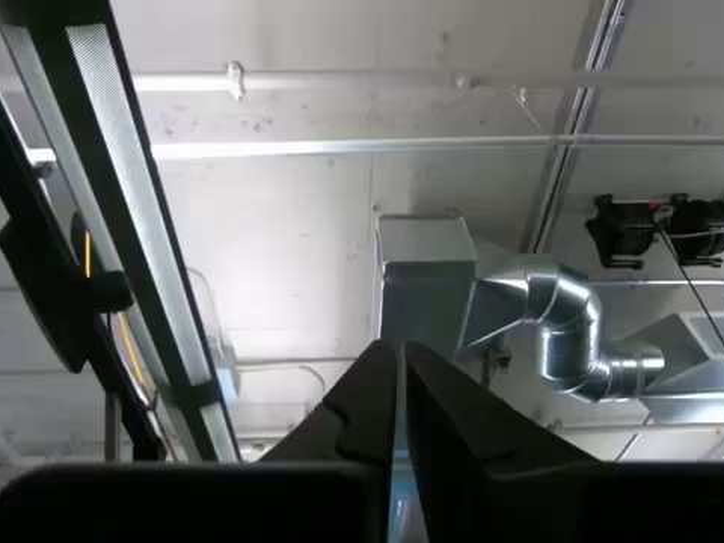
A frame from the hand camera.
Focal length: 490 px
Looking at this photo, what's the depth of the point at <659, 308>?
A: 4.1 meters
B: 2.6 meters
B
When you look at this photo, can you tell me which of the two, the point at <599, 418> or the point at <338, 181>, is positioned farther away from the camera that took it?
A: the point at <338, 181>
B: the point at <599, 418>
B
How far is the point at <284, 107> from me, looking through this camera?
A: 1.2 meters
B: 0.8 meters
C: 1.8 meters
C
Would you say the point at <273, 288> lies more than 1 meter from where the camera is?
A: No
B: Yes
B
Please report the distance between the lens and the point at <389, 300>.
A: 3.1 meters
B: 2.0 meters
B
